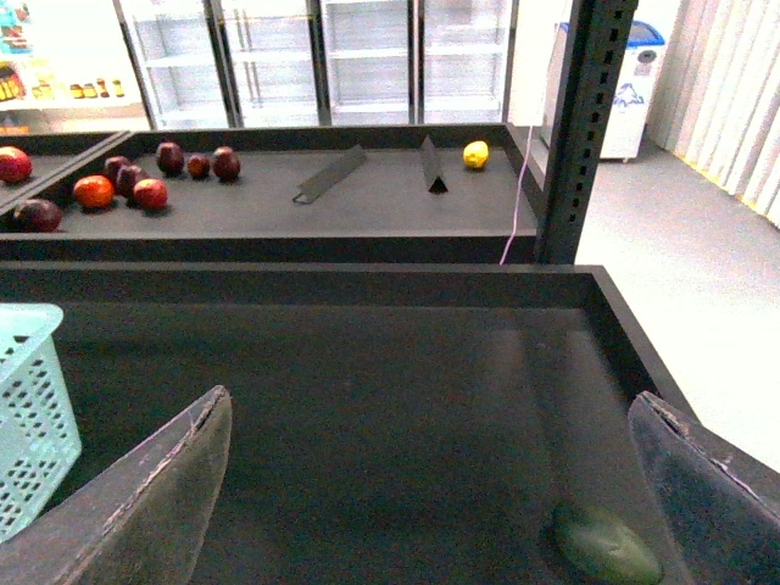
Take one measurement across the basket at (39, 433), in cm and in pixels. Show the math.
Real size ≈ 21.0 cm
Edge pixels: (40, 305), (40, 508)
Size in the image = 508 - 305 = 203 px
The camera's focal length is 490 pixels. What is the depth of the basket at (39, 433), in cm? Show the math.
Depth = focal length · real size / size in the image = 490 · 21.0 / 203 = 50.7 cm
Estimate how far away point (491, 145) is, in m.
1.513
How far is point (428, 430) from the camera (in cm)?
59.6
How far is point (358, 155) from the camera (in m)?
1.439
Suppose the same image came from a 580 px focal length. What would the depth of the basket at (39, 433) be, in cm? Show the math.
Depth = focal length · real size / size in the image = 580 · 21.0 / 203 = 60.0 cm
